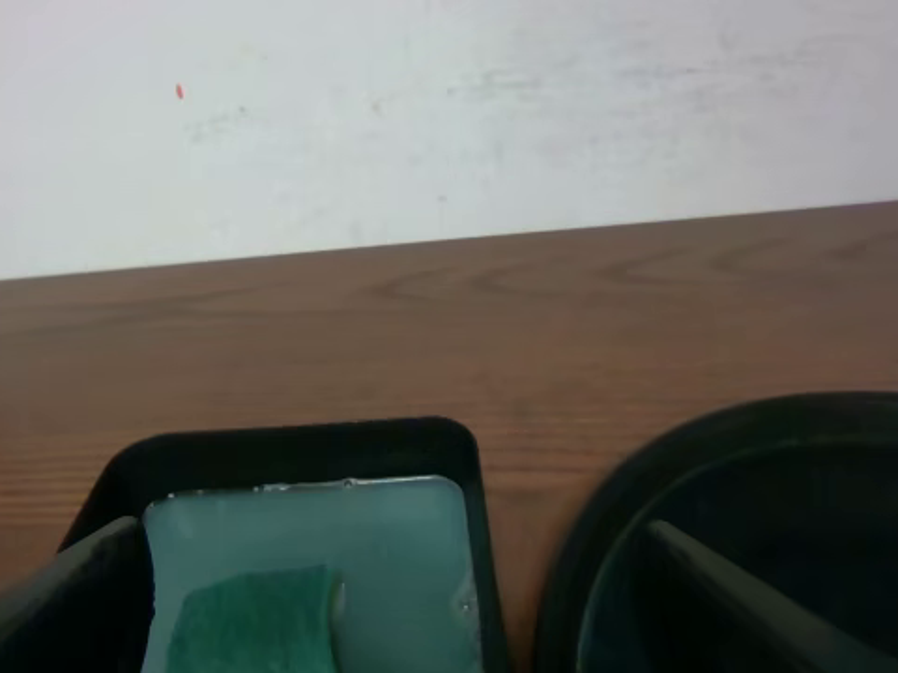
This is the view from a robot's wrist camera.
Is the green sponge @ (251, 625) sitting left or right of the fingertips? Left.
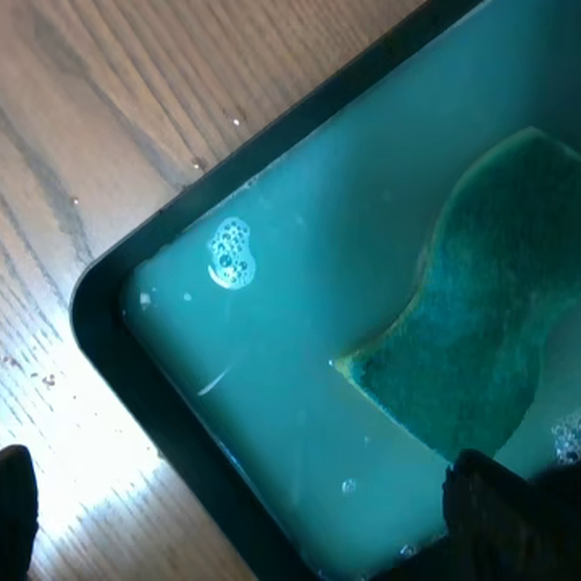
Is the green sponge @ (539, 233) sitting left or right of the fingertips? Right.
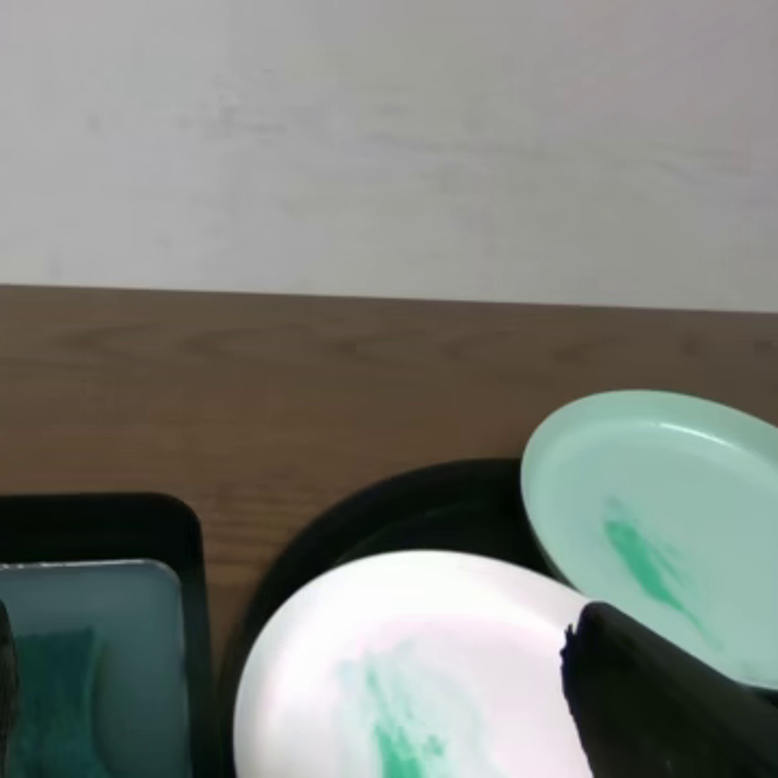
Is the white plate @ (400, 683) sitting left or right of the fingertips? Right.
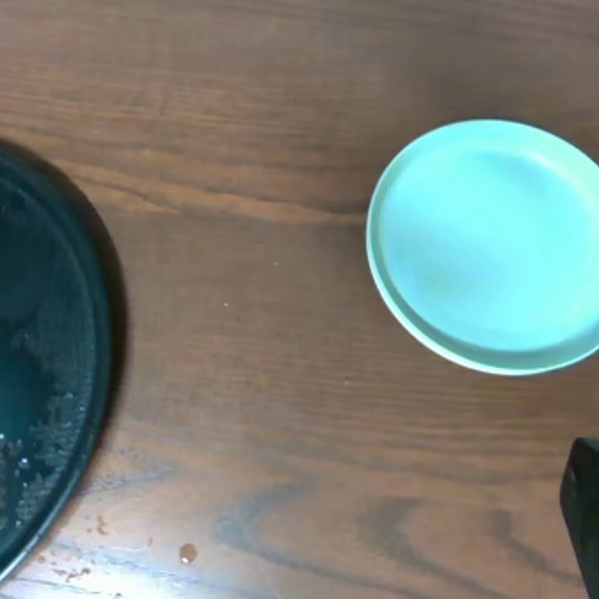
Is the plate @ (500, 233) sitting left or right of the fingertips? Right.
